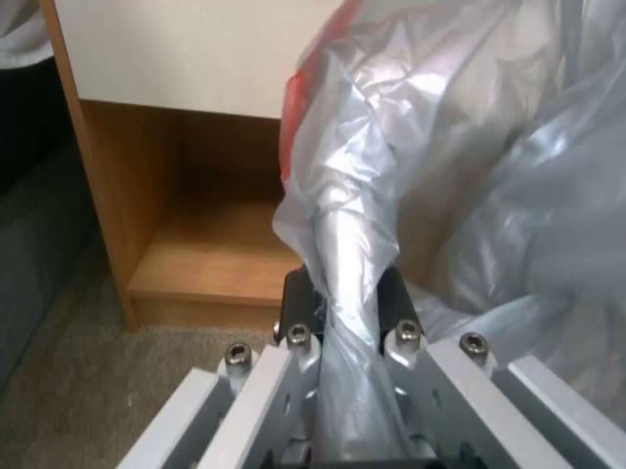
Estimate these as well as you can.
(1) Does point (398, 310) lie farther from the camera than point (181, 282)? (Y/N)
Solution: N
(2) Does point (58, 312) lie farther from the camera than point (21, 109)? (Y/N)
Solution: Y
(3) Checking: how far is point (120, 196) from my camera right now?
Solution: 43.6cm
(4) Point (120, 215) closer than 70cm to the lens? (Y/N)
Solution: Y
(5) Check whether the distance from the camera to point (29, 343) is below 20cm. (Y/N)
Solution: N
